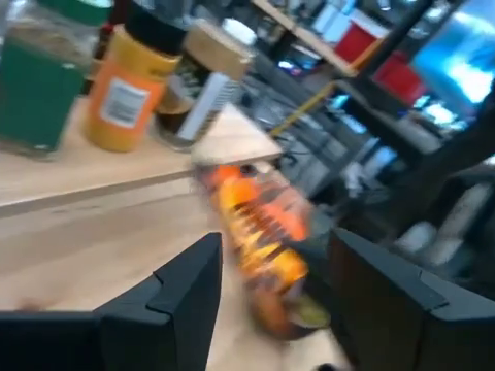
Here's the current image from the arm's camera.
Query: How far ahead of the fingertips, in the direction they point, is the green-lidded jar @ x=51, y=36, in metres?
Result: Roughly 0.093 m ahead of the tips.
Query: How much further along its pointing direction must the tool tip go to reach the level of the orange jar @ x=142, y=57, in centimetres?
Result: Something like 14.7 cm.
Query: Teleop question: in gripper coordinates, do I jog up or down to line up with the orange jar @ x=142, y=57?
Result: The gripper should go up.
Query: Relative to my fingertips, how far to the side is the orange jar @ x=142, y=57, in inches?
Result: Close to 3.1 in left.
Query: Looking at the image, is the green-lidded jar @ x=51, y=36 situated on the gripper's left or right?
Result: My answer: left.
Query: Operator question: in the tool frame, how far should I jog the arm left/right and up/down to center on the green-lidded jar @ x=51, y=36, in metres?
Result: Go 0.111 m left and 0.071 m up.
